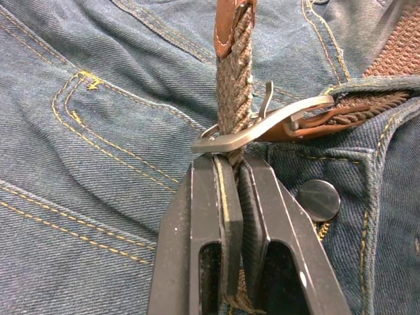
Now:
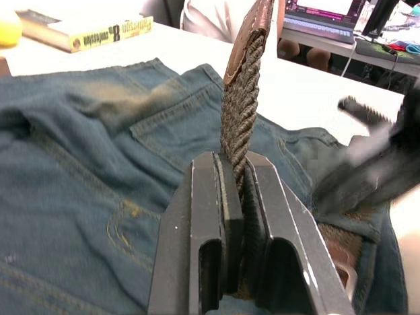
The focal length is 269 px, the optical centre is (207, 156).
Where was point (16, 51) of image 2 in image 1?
out of view
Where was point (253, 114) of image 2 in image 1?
moved
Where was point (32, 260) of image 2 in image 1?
out of view
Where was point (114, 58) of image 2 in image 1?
out of view
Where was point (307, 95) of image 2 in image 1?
out of view
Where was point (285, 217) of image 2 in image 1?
on the gripper
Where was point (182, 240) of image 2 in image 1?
on the gripper
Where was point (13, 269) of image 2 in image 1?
out of view
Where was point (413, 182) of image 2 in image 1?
out of view
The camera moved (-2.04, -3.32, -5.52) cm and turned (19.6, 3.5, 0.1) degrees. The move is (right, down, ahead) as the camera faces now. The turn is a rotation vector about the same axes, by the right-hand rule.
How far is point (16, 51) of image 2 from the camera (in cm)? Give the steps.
In image 1: out of view, so can't triangulate
Depth by eye ≈ 47.3 cm
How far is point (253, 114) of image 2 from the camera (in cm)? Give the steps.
In image 1: it moved, so can't triangulate
Depth by eye ≈ 8.2 cm
